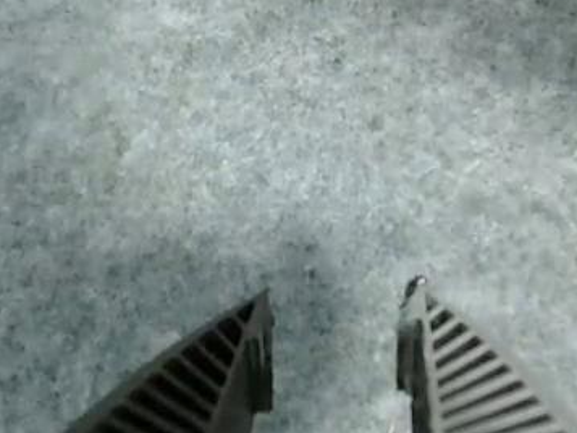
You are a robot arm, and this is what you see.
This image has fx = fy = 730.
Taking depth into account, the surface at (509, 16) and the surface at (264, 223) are 0.072 m apart.
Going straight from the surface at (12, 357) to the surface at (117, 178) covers 0.048 m.
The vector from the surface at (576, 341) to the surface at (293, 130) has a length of 0.075 m.
